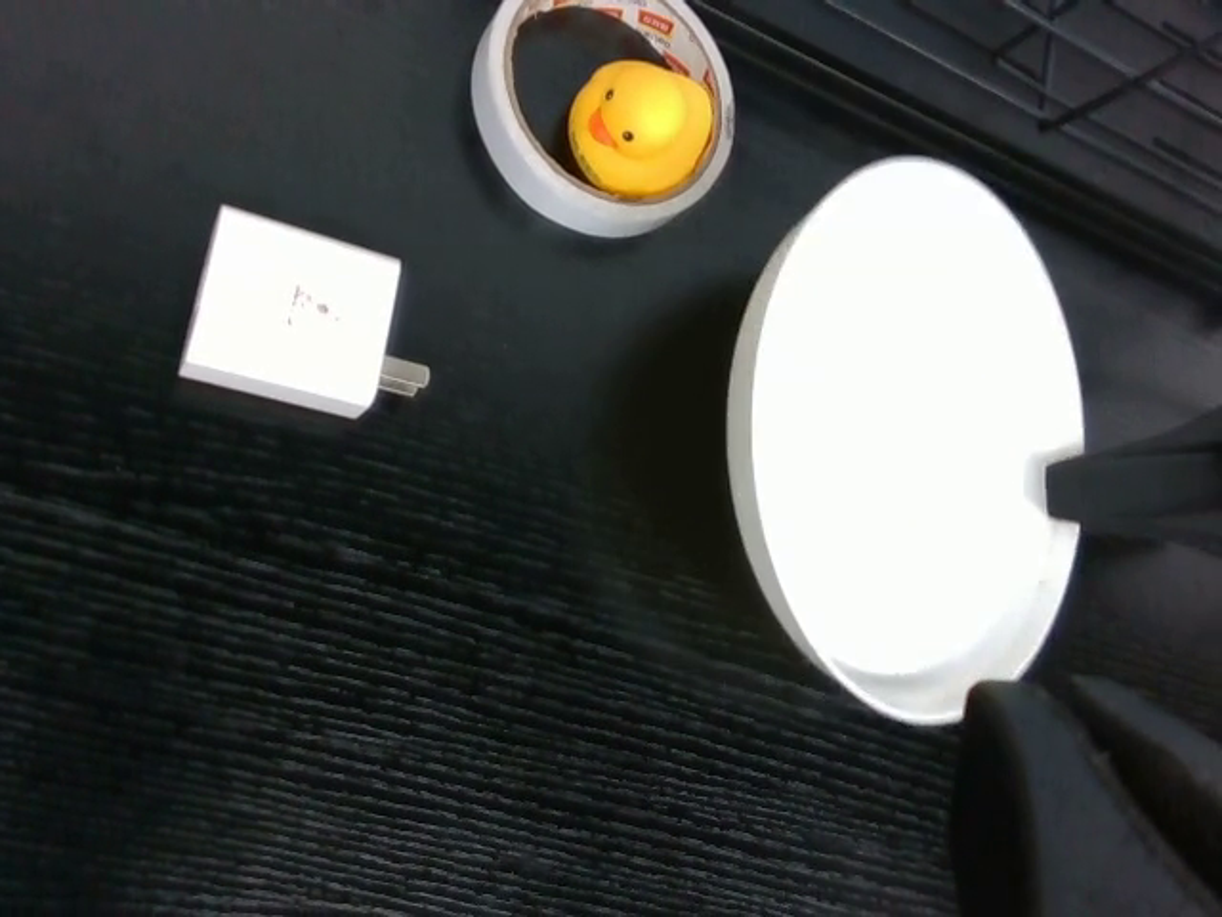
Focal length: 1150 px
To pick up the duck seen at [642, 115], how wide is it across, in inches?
That'd be about 1.9 inches.

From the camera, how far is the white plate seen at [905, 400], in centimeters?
I'd say 43.8 centimeters.

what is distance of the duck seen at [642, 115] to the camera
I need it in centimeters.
Its depth is about 39.6 centimeters.

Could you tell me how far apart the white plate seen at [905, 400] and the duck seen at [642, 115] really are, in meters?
The distance is about 0.145 meters.

